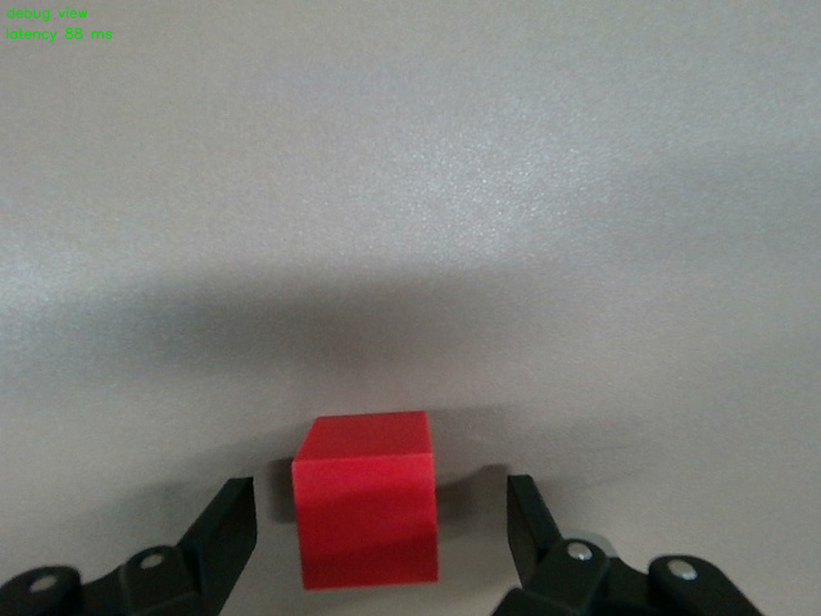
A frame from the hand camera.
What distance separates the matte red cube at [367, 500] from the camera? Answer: 4.8 inches
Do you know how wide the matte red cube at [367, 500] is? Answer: 1.4 inches
